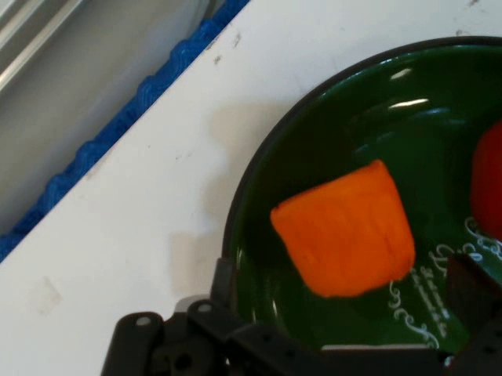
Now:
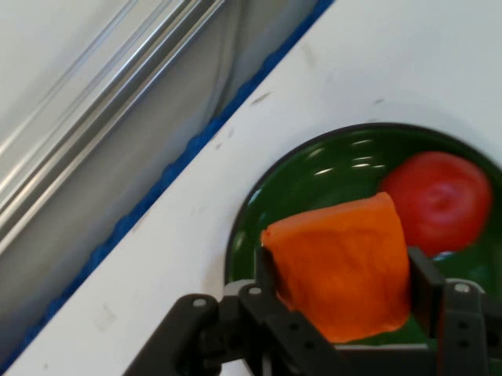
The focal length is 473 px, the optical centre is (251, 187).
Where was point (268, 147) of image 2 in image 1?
[294, 66]
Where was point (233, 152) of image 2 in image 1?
[239, 70]
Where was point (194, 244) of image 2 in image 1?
[177, 203]
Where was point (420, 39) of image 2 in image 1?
out of view
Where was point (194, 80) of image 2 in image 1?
out of view
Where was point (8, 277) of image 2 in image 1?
out of view
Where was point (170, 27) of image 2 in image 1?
out of view
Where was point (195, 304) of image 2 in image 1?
on the gripper
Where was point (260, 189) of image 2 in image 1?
[281, 134]
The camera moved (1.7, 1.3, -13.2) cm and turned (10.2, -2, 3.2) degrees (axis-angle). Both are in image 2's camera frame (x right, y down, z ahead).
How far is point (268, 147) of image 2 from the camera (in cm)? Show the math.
In image 1: (294, 66)
Lens distortion: small
Without the rotation = (294, 66) rotated by (-10.2, 2, -3.2) degrees = (305, 150)
Shift in x = 305 − 268 = 37 px
Pixels from centre = 305 − 251 = 54 px
Depth = (focal length × move right − pixels from centre × move ahead) ÷ shift = (473 × 1.7 − 54 × (-13.2)) ÷ 37 = (804.1 − (-712.8)) ÷ 37 = 1516.9 ÷ 37 = 41.0 cm
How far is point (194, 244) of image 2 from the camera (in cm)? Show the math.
In image 1: (177, 203)
Lens distortion: small
Without the rotation = (177, 203) rotated by (-10.2, 2, -3.2) degrees = (196, 292)
Shift in y = 292 − 244 = 48 px
Pixels from centre = 292 − 187 = 105 px
Depth = (focal length × move down − pixels from centre × move ahead) ÷ shift = (473 × 1.3 − 105 × (-13.2)) ÷ 48 = (614.9 − (-1386)) ÷ 48 = 2000.9 ÷ 48 = 41.7 cm
